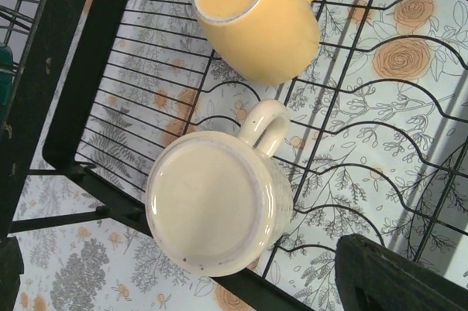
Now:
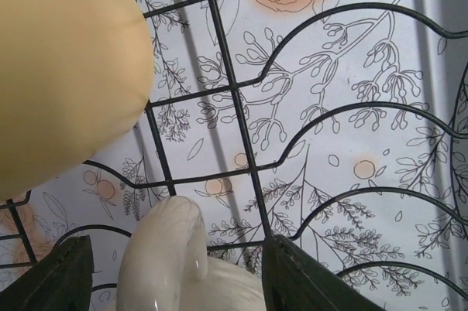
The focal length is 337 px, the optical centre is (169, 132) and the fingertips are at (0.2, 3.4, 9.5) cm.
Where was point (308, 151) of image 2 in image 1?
[353, 148]
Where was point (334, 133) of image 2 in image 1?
[372, 146]
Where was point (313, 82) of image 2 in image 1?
[377, 117]
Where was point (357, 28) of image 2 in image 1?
[413, 103]
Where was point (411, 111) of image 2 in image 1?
[418, 156]
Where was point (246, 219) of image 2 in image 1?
[300, 166]
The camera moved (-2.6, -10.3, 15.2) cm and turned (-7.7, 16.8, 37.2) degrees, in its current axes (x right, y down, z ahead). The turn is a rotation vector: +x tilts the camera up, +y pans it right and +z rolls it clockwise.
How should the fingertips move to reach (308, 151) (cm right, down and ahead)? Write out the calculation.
Same point in image 1: (353, 148)
Lens distortion: small
Corrected for the turn = (353, 148) rotated by (7.7, -16.8, -37.2) degrees = (210, 30)
Parallax in y = 30 - 151 = -121 px
Pixels from centre = 30 - 132 = -102 px
Depth = (focal length * move down - pixels from centre * move ahead) / parallax = (337 * (-10.3) - (-102) * 15.2) / (-121) = (-3471.1 - (-1550.4)) / (-121) = -1920.7 / (-121) = 15.9 cm
Right of the camera = (x - centre x) * depth / focal length = (308 - 169) * 15.9 / 337 = 6.6 cm
Down from the camera = (y - centre y) * depth / focal length = (151 - 132) * 15.9 / 337 = 0.9 cm
Offset = (right, down, depth) - fingertips = (6.6, 0.9, 15.9) - (0.2, 3.4, 9.5) = (6.4, -2.5, 6.4) cm
Would the fingertips close on that exact spot? no
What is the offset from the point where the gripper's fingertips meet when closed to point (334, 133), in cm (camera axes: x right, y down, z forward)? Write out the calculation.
Same point in image 1: (372, 146)
Lens distortion: small
Corrected for the turn = (372, 146) rotated by (7.7, -16.8, -37.2) degrees = (221, 19)
Parallax in y = 19 - 133 = -114 px
Pixels from centre = 19 - 132 = -113 px
Depth = (focal length * move down - pixels from centre * move ahead) / parallax = (337 * (-10.3) - (-113) * 15.2) / (-114) = (-3471.1 - (-1717.6)) / (-114) = -1753.5 / (-114) = 15.4 cm
Right of the camera = (x - centre x) * depth / focal length = (334 - 169) * 15.4 / 337 = 7.5 cm
Down from the camera = (y - centre y) * depth / focal length = (133 - 132) * 15.4 / 337 = 0.0 cm
Offset = (right, down, depth) - fingertips = (7.5, 0.0, 15.4) - (0.2, 3.4, 9.5) = (7.3, -3.4, 5.9) cm
Would the fingertips close on that exact spot? no
